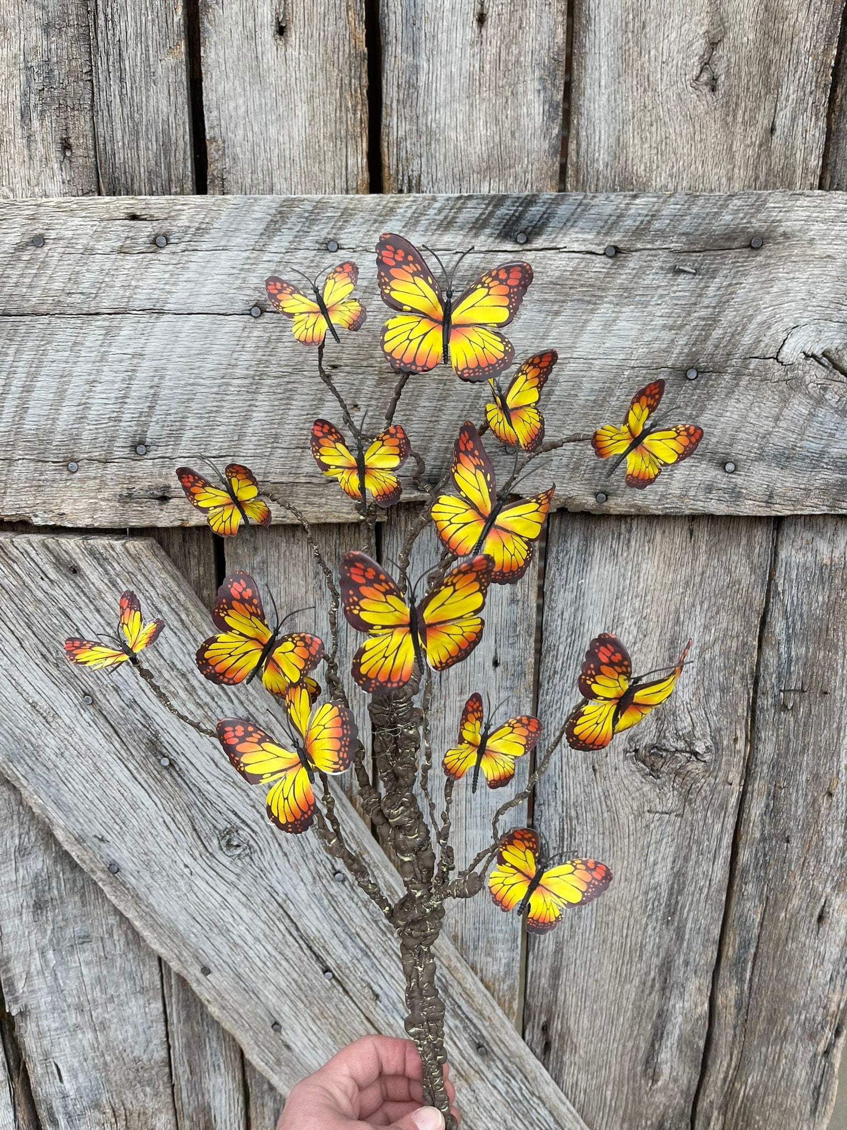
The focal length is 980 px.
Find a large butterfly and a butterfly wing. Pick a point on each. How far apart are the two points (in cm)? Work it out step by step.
Large butterfly: pixel (487, 513), depth ≈ 64.7 cm
Butterfly wing: pixel (410, 305), depth ≈ 65.6 cm
Gap in the image plane ≈ 14.8 cm
Depth gap = 65.6 - 64.7 = 0.9 cm
Straight-line distance = √(gap in the image plane² + depth gap²) = √(14.8² + 0.9²) = 14.8 cm
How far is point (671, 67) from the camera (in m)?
0.93
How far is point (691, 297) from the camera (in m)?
0.94
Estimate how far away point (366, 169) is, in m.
0.95
